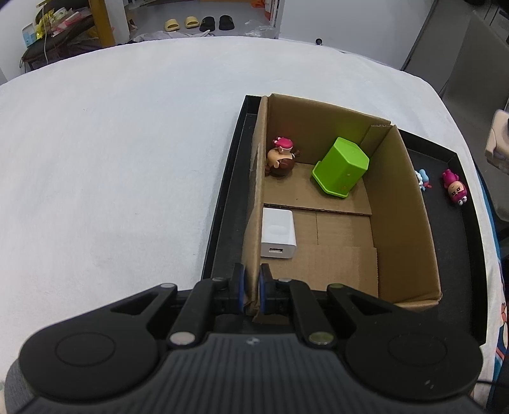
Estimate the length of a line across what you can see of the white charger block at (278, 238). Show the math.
True size ≈ 4.8 cm
Edge pixels: (278, 257), (280, 209)
Apparent size = √((280 - 278)² + (257 - 209)²) = 48 px
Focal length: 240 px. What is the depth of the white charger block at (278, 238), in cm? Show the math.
Depth = focal length · true size / apparent size = 240 · 4.8 / 48 = 24.0 cm
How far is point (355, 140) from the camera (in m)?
0.252
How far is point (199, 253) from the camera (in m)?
0.248
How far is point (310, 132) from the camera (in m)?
0.252
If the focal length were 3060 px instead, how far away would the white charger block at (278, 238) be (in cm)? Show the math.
Depth = focal length · true size / apparent size = 3060 · 4.8 / 48 = 306.0 cm
